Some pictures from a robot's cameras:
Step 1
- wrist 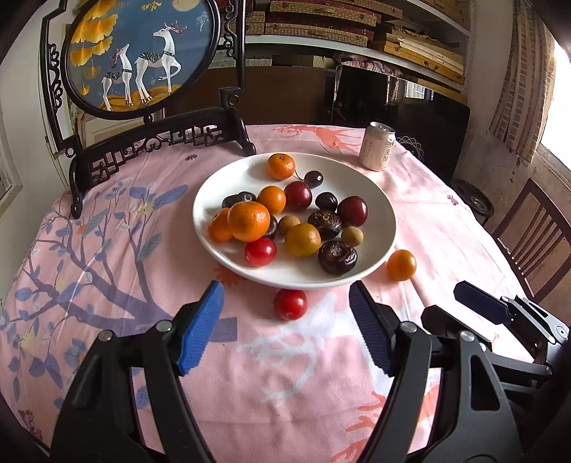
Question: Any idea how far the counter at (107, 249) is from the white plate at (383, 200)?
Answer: Approximately 393 millimetres.

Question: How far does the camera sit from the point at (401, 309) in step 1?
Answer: I'd say 201 millimetres.

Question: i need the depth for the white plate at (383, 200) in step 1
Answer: I'd estimate 285 millimetres.

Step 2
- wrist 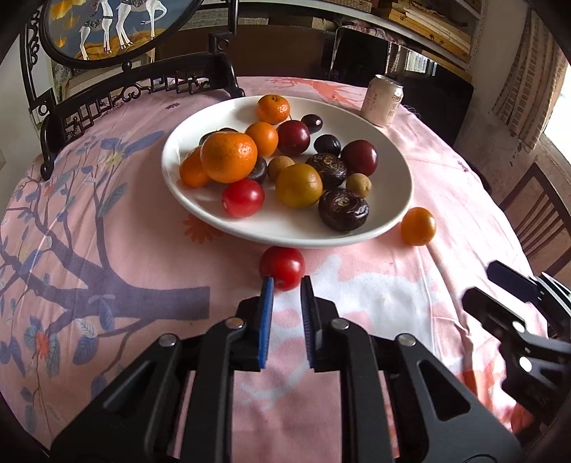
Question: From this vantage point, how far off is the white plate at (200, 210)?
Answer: Depth: 135 millimetres.

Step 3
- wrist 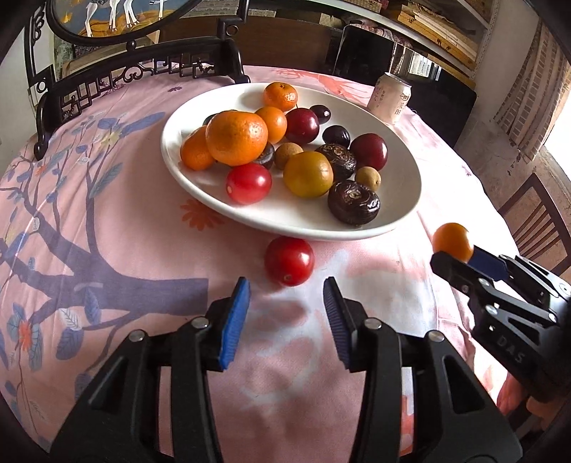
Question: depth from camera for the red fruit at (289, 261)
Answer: 121 millimetres, roughly.

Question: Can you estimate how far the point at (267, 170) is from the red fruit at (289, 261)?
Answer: About 65 millimetres.

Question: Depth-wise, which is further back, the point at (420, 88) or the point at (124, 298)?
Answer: The point at (420, 88), it's more distant.

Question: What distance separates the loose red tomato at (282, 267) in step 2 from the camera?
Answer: The depth is 133 millimetres.

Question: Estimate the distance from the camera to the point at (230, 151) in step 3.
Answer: About 124 millimetres from the camera.

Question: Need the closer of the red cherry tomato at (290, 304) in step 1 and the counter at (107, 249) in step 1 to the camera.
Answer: The red cherry tomato is the nearer one.

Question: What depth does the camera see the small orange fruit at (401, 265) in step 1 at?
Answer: The depth is 214 millimetres.

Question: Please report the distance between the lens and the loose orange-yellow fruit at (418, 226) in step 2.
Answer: Depth: 170 millimetres.

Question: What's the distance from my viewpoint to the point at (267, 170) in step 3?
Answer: Its depth is about 148 millimetres.

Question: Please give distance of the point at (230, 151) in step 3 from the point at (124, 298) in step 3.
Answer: That's roughly 116 millimetres.

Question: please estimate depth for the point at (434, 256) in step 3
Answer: About 131 millimetres from the camera.

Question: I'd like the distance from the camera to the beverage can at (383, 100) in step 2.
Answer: Maybe 306 millimetres.

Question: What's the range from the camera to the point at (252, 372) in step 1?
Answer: Approximately 154 millimetres.

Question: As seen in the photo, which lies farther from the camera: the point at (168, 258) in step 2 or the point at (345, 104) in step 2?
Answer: The point at (345, 104) in step 2 is deeper.

